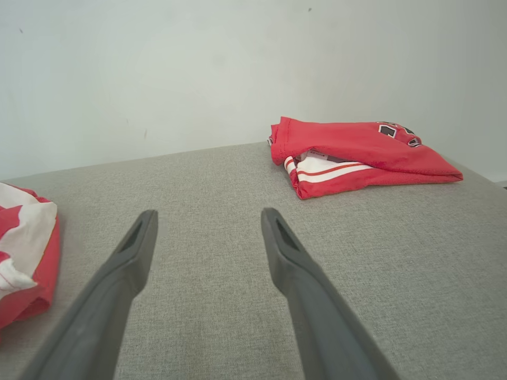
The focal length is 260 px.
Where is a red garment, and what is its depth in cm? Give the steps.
Location: (341, 157)
Edge pixels: (272, 156), (451, 166)
Size in pixels = sqrt((451 - 272)**2 + (166 - 156)**2) = 179 px
Real size ~ 21.0 cm
Distance from the camera = focal length * real size / size in pixels = 260 * 21.0 / 179 = 30.5 cm
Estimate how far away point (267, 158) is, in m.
0.389
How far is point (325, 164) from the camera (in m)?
0.299
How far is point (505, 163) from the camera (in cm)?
67.0
